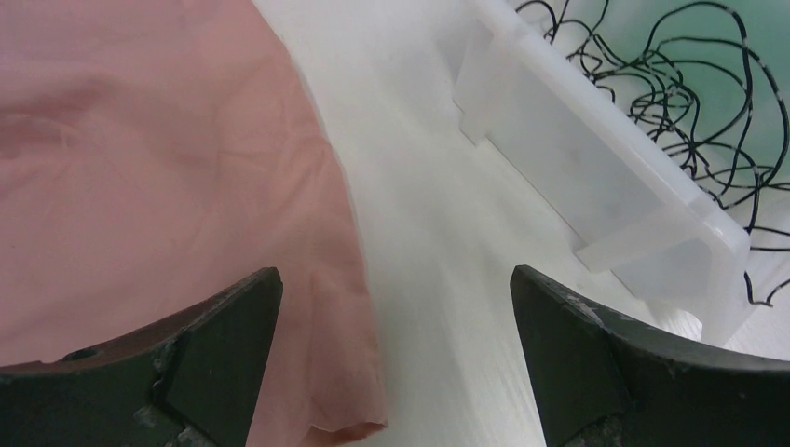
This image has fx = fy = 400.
### Compute the distance along the gripper's forward axis from the finger tips to the translucent white plastic bin at column 660, row 237. Use a full sentence.
Along the gripper's pointing direction, the translucent white plastic bin at column 660, row 237 lies ahead of the fingertips by 1.1cm.

### Which side of the fingers is the translucent white plastic bin at column 660, row 237 on, and how far over? Use a full sentence.
To be in line with the translucent white plastic bin at column 660, row 237, the fingertips should slide 9.9cm right.

### Is the gap between the fingertips and the pink cloth at column 173, row 186 smaller than 8cm? (Y/N)
N

